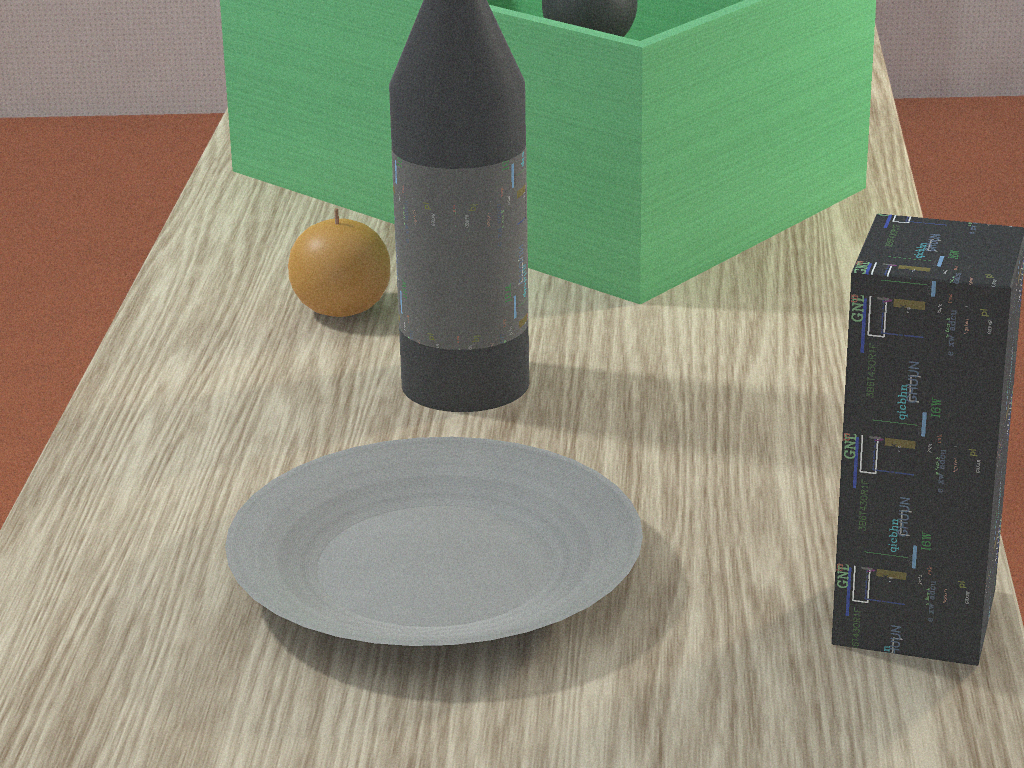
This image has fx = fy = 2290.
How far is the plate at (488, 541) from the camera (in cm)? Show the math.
Actual size ≈ 20.8 cm
Edge pixels: (226, 541), (641, 541)
Size in pixels = 641 − 226 = 415 px
Distance from the camera = focal length × actual size / size in pixels = 2290 × 20.8 / 415 = 114.8 cm
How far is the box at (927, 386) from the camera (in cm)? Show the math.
Actual size ≈ 20.6 cm
Edge pixels: (903, 654), (942, 220)
Size in pixels = √((942 − 903)² + (654 − 220)²) = 436 px
Distance from the camera = focal length × actual size / size in pixels = 2290 × 20.6 / 436 = 108.2 cm
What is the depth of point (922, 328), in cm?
101.3
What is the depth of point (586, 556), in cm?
115.5
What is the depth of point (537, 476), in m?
1.221
